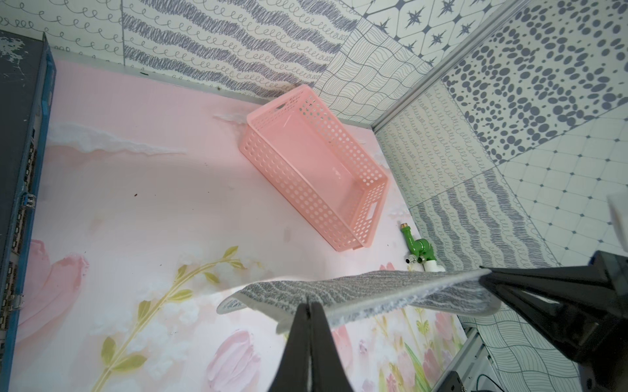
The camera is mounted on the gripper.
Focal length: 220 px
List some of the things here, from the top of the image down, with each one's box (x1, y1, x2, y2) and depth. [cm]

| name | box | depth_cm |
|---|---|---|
| pink plastic basket | [240, 85, 389, 251] | 57.4 |
| green toy | [400, 223, 436, 263] | 64.9 |

